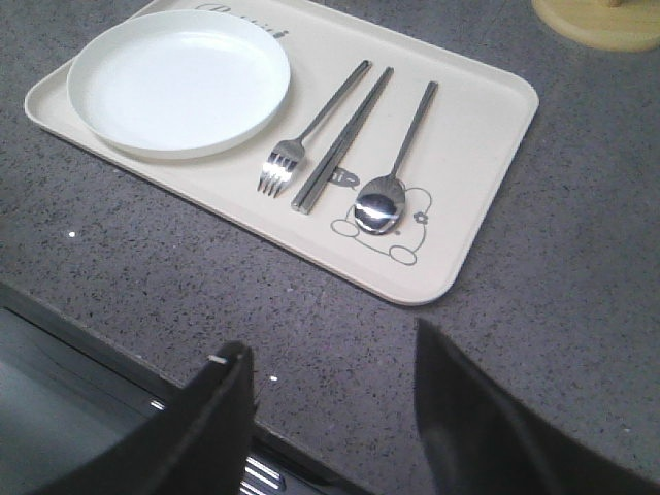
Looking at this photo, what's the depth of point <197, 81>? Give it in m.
0.450 m
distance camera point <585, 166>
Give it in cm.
42.0 cm
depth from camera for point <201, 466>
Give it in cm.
7.2 cm
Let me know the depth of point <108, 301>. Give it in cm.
33.4 cm
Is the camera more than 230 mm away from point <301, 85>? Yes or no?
yes
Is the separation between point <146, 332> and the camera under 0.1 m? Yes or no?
no
